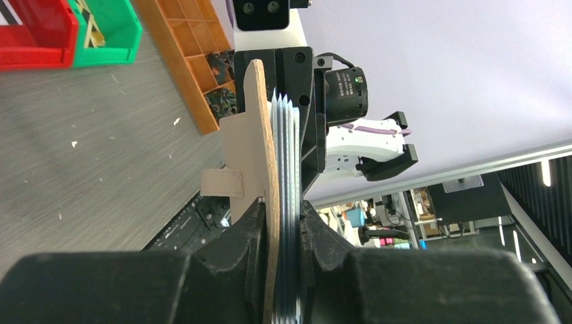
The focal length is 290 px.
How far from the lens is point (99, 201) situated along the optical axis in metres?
0.43

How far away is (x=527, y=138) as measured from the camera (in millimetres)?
772

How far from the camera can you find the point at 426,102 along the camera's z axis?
79.6 centimetres

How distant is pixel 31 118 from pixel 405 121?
0.55 meters

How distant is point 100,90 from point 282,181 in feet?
1.63

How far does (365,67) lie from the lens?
796 millimetres

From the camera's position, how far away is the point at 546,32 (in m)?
0.67

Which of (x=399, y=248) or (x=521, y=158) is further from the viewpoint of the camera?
(x=521, y=158)

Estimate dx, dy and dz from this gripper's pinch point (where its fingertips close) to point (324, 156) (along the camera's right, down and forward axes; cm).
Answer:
(3.5, -2.4, 9.3)

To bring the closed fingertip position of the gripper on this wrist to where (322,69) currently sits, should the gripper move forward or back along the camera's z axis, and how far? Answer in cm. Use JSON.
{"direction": "forward", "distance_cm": 8.3}

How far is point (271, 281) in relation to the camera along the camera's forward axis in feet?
0.32

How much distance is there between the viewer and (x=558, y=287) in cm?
398.8

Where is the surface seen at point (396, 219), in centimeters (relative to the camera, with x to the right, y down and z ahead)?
(42.5, 21.1, 111.2)

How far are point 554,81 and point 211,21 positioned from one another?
88.7cm

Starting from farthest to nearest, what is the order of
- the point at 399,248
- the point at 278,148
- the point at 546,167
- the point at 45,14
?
the point at 546,167 > the point at 45,14 > the point at 278,148 > the point at 399,248

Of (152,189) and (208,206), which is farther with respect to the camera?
(208,206)

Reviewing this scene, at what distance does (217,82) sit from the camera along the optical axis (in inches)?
28.82

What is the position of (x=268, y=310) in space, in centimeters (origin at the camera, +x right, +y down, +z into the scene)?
(-0.6, 4.9, 9.8)

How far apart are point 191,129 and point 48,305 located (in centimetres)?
67.4

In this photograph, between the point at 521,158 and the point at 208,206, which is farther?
the point at 521,158

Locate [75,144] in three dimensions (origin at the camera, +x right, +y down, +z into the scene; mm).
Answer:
(-303, -28, 416)

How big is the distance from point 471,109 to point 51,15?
90.2 centimetres

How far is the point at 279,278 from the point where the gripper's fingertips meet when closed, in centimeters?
5.3

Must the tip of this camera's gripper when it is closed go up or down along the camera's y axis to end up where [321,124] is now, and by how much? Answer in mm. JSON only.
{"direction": "up", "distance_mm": 50}

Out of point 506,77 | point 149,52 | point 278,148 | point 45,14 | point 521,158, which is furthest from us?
point 521,158

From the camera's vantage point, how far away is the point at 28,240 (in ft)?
1.11

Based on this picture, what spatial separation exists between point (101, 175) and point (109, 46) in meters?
0.24
